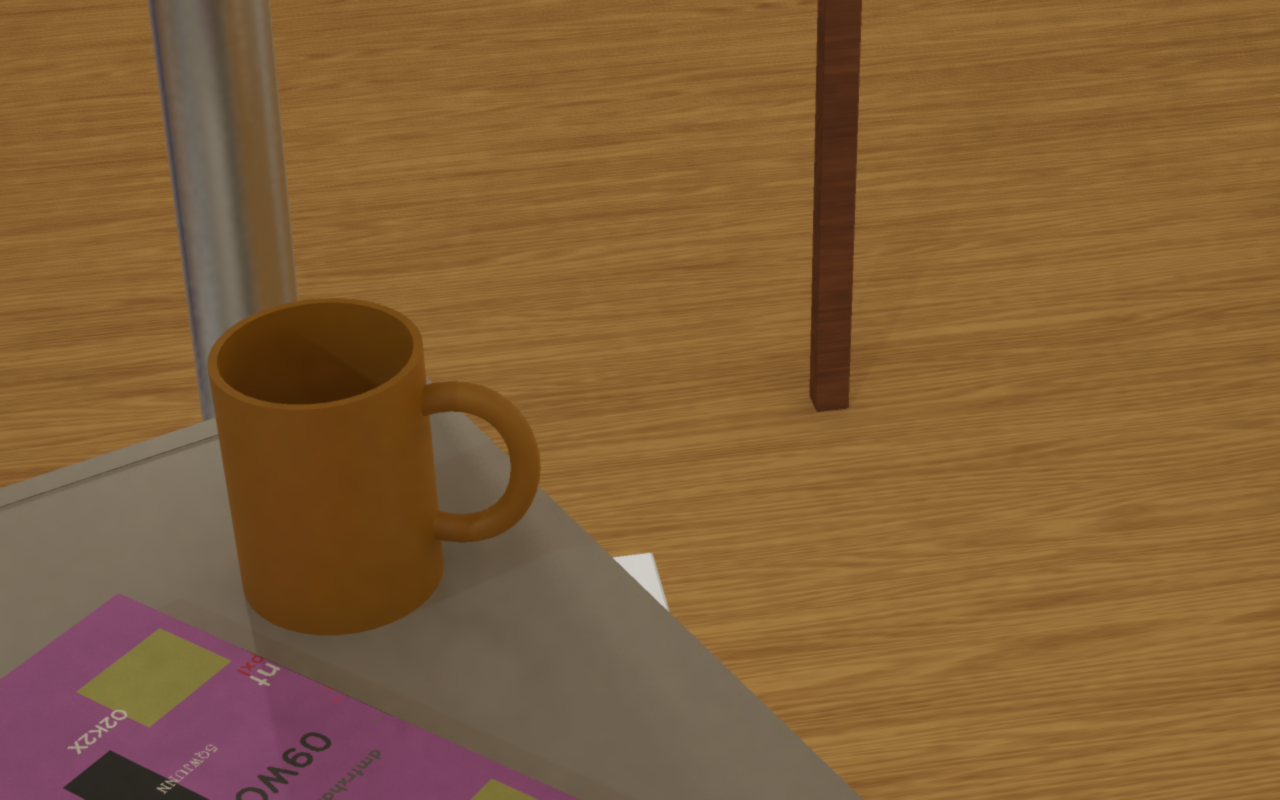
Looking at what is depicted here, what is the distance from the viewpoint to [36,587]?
28.72 inches

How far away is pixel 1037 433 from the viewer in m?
3.269

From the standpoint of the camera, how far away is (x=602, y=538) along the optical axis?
10.069 ft

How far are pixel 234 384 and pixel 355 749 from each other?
5.40 inches

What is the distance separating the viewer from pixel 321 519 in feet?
2.223

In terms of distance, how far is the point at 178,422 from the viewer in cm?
335.8

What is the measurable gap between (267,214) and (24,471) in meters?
2.439

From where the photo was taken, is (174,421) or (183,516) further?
(174,421)

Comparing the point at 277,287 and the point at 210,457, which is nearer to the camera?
the point at 210,457

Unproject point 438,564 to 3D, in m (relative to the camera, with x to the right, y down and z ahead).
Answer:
(-0.069, 0.056, 0.723)

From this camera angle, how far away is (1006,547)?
9.927ft

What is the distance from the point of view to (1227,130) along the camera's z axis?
163.25 inches

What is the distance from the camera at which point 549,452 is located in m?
3.260

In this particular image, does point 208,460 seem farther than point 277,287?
No

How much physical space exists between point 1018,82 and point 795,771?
3867 mm

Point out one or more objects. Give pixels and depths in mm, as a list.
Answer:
- mug [346, 463]: 668 mm

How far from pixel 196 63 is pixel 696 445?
239.1 cm

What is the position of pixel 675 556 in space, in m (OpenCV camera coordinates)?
(0.051, 0.224, 3.028)
